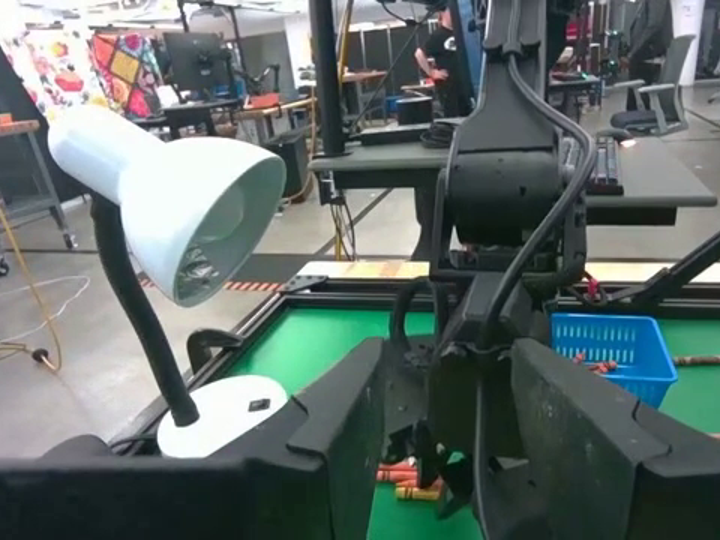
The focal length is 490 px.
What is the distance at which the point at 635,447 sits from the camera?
2.28 inches

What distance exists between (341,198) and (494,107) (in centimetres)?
88.5

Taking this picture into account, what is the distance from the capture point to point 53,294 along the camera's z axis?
3251 millimetres

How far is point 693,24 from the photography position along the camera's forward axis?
415.1 cm

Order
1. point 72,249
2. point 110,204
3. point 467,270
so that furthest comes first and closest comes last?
point 72,249, point 110,204, point 467,270

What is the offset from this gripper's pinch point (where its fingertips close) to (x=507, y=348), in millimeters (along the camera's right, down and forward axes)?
(44, 14, 99)

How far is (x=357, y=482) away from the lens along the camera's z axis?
7.5 cm

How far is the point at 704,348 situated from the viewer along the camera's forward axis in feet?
1.662

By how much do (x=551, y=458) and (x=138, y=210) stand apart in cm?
31.5

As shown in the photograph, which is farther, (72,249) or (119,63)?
(119,63)

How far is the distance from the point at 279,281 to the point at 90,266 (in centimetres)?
158.1

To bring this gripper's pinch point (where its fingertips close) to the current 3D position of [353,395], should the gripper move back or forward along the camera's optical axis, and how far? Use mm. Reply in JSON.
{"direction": "back", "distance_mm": 32}

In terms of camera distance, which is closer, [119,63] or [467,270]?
[467,270]

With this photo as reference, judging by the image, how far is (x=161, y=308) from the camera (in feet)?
9.406

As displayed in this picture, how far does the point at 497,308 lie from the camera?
0.207m

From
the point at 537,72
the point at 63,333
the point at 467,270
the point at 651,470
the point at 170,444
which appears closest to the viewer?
the point at 651,470

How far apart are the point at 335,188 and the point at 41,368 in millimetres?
2088

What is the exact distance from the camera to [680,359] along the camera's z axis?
0.488 m

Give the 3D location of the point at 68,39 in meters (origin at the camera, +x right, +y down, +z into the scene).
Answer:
(-2.862, -2.273, 5.073)

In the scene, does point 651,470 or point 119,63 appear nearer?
point 651,470

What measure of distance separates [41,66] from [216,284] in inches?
224.38

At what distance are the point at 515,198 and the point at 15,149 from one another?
15.189 feet

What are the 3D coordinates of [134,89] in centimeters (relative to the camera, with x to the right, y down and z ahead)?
(-241.7, -195.0, 548.1)

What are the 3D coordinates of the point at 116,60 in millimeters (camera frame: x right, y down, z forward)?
(-2551, -2205, 5369)

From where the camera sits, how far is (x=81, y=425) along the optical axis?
1979 millimetres

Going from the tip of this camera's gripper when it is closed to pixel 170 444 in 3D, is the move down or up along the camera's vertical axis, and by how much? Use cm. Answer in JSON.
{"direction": "down", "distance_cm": 13.9}

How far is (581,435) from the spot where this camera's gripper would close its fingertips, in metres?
0.040
